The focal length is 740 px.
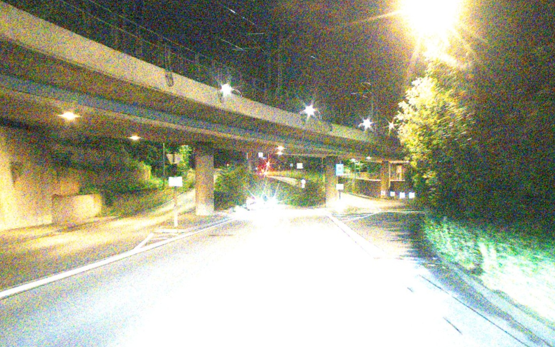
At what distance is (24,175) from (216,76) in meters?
11.2

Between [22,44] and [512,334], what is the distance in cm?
1785

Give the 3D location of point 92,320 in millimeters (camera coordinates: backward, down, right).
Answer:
(-9602, 1795, -2361)

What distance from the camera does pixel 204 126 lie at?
143 feet

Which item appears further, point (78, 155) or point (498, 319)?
point (78, 155)

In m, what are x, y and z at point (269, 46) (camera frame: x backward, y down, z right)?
(-62.65, -10.13, -0.59)

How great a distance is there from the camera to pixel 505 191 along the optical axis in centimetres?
1402

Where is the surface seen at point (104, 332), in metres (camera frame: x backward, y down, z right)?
(-8.75, 1.77, -2.01)

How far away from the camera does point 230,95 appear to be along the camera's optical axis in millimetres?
42326

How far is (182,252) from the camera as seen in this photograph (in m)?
21.7

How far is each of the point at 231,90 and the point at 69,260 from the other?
25.0 metres

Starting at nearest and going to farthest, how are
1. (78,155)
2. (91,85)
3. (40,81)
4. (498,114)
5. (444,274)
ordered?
(498,114), (444,274), (40,81), (91,85), (78,155)

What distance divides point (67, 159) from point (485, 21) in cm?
4364

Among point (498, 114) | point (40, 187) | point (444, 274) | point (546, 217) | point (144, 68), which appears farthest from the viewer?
point (40, 187)

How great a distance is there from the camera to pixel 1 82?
2491 centimetres

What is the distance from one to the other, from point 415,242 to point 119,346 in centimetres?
1938

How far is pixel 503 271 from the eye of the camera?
10787 mm

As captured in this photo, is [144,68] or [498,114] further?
[144,68]

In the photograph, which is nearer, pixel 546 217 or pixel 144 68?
pixel 546 217

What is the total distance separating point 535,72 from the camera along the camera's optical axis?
12676 millimetres

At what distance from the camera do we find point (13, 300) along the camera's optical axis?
11425mm

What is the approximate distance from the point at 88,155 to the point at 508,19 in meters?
54.0

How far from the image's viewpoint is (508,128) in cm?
1186
